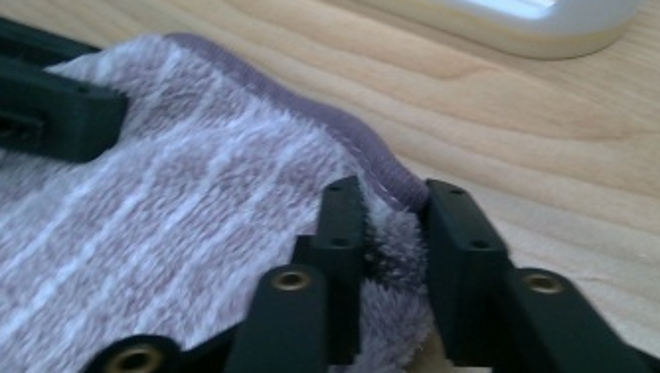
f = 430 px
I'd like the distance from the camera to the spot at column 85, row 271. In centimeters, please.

That's 9.8 cm.

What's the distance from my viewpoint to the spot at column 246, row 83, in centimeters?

Maybe 11.9 cm.

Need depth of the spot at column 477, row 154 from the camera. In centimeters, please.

Around 12.5 cm.

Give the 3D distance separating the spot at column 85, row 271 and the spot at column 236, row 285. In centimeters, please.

Around 3.5 cm, point to point.

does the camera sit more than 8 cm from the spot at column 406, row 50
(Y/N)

Y

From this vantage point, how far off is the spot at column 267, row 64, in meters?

Its depth is about 0.159 m.

